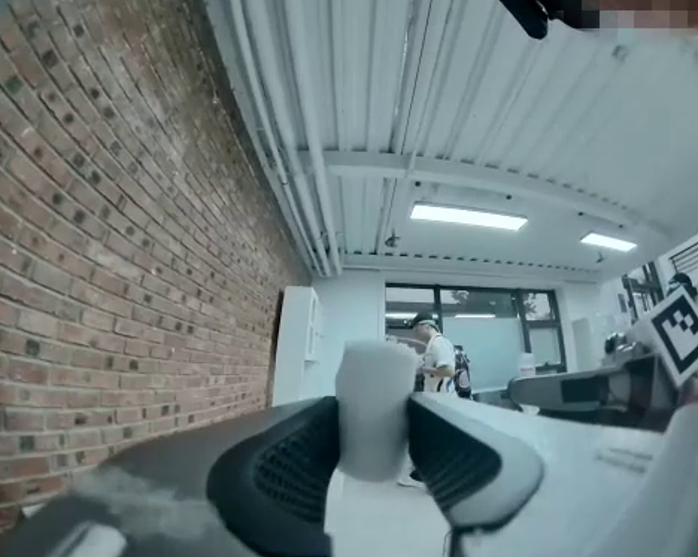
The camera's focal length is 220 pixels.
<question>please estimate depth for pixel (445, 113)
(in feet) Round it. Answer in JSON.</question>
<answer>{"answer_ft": 4}</answer>
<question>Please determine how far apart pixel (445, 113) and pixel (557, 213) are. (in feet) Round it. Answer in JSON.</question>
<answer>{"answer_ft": 6}</answer>
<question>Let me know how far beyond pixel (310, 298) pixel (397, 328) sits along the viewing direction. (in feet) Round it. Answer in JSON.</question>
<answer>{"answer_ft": 4}</answer>
